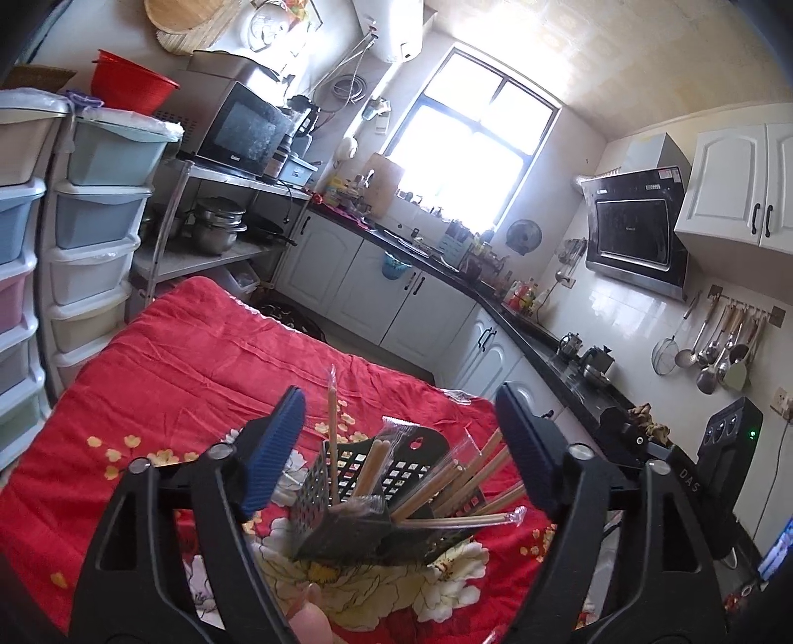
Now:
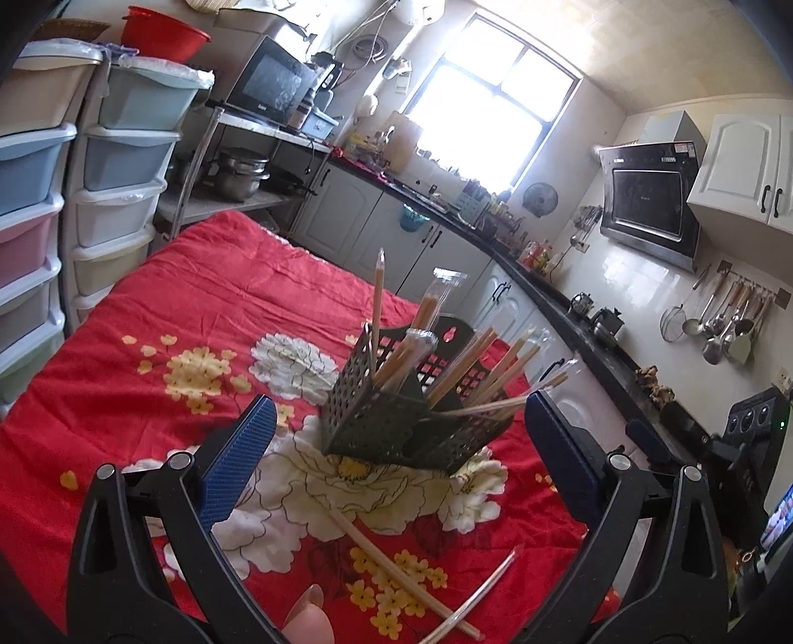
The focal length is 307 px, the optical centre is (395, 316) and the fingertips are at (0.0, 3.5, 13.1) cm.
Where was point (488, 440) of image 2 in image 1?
[465, 536]
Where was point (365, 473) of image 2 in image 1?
[334, 576]
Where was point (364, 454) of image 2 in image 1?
[334, 555]
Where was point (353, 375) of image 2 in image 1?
[318, 484]
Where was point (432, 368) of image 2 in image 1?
[401, 473]
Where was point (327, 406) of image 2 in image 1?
[297, 507]
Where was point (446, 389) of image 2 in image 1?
[412, 508]
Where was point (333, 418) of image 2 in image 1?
[302, 521]
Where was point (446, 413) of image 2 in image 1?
[414, 523]
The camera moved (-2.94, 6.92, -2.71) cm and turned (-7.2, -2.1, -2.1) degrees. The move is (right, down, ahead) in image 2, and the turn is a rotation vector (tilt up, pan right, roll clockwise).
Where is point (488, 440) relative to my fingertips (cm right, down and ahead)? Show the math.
In image 1: (465, 536)
Lens distortion: too large to triangulate
Depth by eye ~ 31.8 cm
Right of the camera ~ 10.6 cm
Down from the camera ~ 14.2 cm
Offset = (right, down, depth) - fingertips = (10.6, 14.2, 31.8) - (0.0, 3.5, 13.1) = (10.6, 10.7, 18.7) cm
Between the fingers? no
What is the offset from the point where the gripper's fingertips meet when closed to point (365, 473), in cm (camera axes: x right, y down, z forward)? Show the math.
In image 1: (334, 576)
Lens distortion: too large to triangulate
Depth by eye ~ 27.2 cm
Right of the camera ~ -3.0 cm
Down from the camera ~ 15.5 cm
Offset = (right, down, depth) - fingertips = (-3.0, 15.5, 27.2) - (0.0, 3.5, 13.1) = (-3.0, 12.0, 14.1) cm
Between the fingers? no
